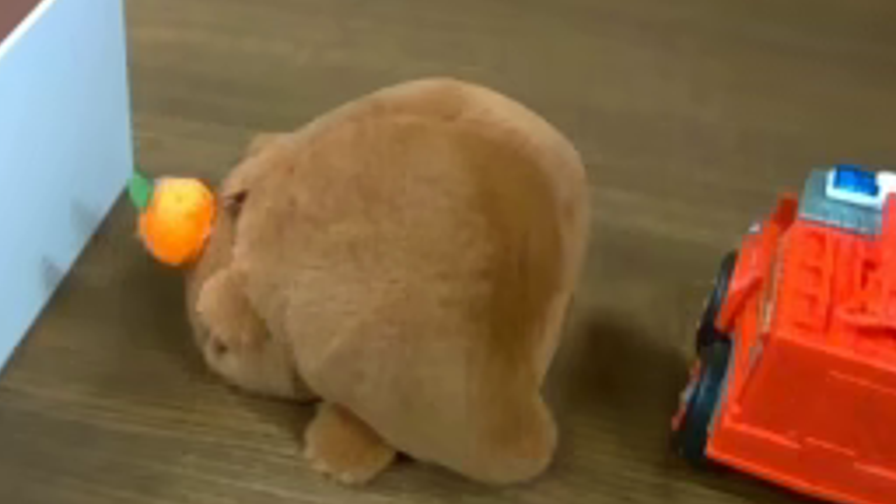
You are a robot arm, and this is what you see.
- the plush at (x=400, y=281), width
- 10.2 cm
